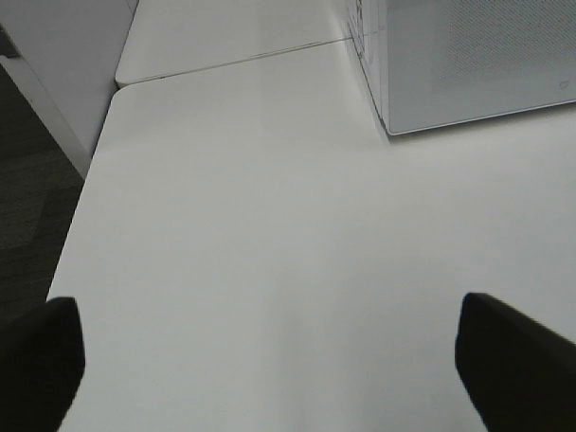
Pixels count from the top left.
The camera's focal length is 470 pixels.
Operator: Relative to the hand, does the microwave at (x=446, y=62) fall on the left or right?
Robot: Right
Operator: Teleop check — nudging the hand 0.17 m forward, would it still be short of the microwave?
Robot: Yes
